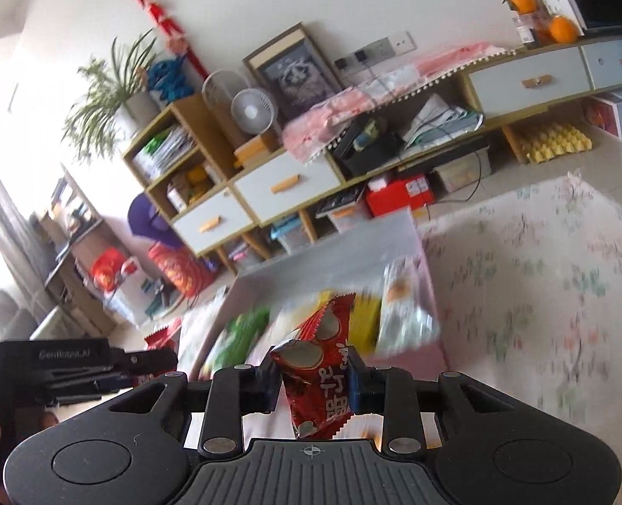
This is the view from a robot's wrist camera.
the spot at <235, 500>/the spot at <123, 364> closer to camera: the spot at <235, 500>
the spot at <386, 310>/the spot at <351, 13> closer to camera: the spot at <386, 310>
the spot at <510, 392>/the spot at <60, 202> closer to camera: the spot at <510, 392>
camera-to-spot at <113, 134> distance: 49.3 inches
